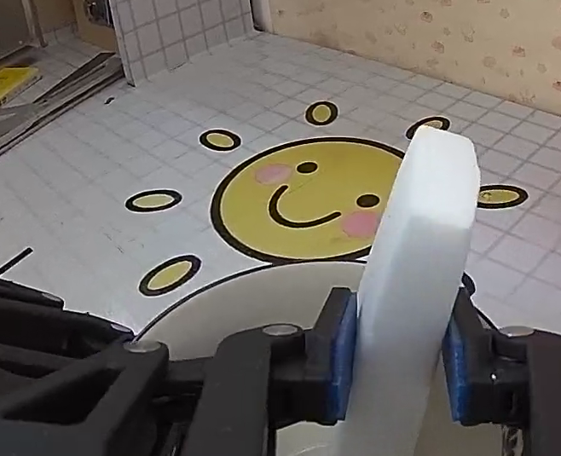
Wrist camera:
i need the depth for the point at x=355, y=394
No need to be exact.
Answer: Approx. 4 in.
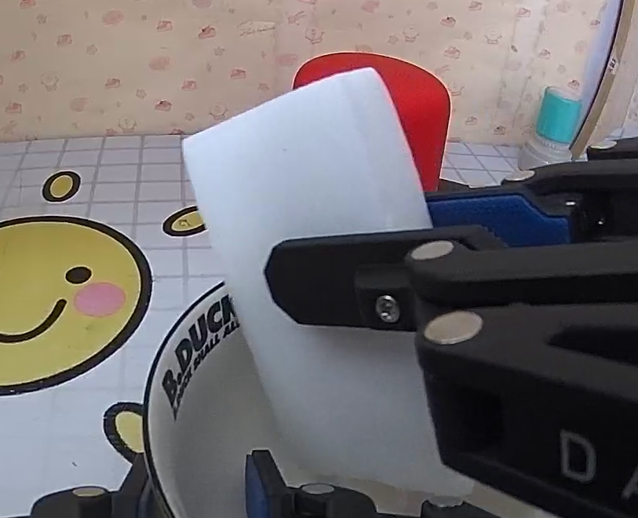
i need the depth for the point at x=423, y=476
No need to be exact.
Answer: Approx. 5 in.
